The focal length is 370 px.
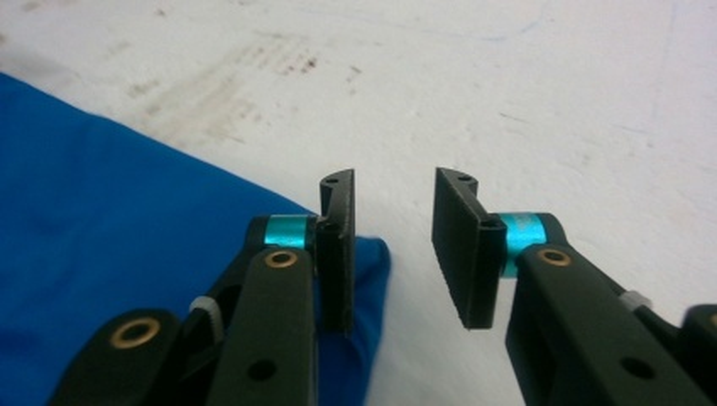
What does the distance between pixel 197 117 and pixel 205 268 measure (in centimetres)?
10.8

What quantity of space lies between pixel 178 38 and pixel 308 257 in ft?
0.943

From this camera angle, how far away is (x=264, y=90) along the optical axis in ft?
0.747

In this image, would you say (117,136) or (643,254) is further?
(117,136)

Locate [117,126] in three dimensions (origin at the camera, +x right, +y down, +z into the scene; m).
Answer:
(-0.146, -0.046, 0.222)

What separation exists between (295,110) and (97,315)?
13.6 cm

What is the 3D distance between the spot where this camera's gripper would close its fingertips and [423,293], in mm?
41

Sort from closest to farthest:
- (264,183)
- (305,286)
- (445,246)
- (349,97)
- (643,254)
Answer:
(305,286) < (445,246) < (643,254) < (264,183) < (349,97)

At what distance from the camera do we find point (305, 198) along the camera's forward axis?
170mm

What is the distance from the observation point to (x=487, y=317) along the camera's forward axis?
8.4 centimetres

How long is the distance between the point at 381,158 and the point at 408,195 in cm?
2.7

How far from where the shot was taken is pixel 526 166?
6.59 inches

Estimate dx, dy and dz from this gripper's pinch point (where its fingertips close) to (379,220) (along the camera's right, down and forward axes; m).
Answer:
(0.001, 0.001, 0.047)

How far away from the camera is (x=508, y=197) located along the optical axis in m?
0.159

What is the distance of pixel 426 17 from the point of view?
0.256 meters

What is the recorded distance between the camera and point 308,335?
53mm

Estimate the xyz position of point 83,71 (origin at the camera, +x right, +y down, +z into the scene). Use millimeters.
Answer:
(-206, -98, 273)

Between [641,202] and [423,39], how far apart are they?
0.157m

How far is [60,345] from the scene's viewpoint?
142 millimetres

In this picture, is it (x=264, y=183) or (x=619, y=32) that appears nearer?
(x=264, y=183)

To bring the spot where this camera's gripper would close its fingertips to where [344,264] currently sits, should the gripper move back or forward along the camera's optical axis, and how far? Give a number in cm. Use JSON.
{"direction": "back", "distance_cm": 3.2}

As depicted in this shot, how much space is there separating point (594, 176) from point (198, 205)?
7.08 inches

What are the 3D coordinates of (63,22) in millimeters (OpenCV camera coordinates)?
(-269, -164, 334)

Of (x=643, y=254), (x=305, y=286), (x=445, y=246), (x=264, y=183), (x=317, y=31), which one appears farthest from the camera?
(x=317, y=31)

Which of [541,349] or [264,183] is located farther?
[264,183]

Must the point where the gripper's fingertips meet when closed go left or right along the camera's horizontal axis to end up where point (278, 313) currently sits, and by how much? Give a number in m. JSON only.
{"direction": "left", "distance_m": 0.021}

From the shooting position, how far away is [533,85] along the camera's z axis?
0.655 ft
